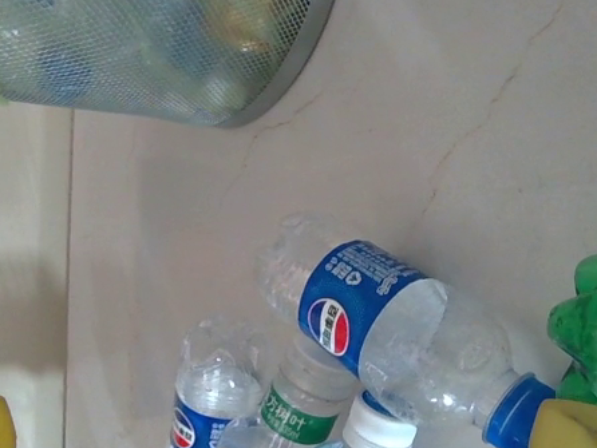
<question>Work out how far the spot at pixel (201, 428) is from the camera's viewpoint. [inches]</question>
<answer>about 12.4 in</answer>
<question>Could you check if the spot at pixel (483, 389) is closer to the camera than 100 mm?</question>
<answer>no</answer>
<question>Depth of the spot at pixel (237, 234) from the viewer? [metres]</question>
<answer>about 0.390 m</answer>
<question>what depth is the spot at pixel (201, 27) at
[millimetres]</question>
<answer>about 283 mm</answer>
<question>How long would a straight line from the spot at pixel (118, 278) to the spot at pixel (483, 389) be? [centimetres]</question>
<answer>about 43.8 cm</answer>
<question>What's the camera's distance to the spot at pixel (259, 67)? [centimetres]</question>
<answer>about 32.7 cm</answer>
